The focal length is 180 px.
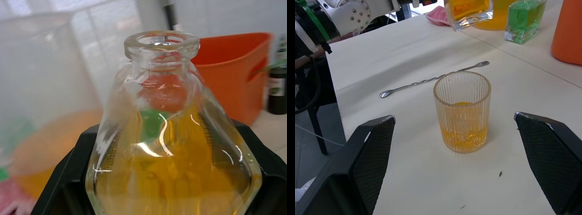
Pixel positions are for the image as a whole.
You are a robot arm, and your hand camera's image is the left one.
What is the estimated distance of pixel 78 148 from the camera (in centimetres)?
6.6

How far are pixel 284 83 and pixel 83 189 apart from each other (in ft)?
1.203

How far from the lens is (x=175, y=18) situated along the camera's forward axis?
64.4 cm

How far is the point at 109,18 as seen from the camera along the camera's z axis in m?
0.600

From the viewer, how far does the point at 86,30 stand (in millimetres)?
593

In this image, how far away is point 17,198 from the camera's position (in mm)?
252

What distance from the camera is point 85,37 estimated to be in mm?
599

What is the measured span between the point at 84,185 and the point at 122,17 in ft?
2.128

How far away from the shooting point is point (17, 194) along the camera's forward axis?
0.825 ft

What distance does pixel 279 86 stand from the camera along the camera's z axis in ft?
1.004

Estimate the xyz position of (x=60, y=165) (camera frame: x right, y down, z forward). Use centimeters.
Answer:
(-2.9, 2.0, 6.2)

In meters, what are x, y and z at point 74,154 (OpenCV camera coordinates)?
(-0.025, 0.017, 0.064)

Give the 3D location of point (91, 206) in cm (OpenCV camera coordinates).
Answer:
(-1.7, 3.4, 5.9)

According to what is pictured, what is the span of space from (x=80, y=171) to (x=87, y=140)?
0.013 m

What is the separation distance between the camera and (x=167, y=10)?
23.88 inches
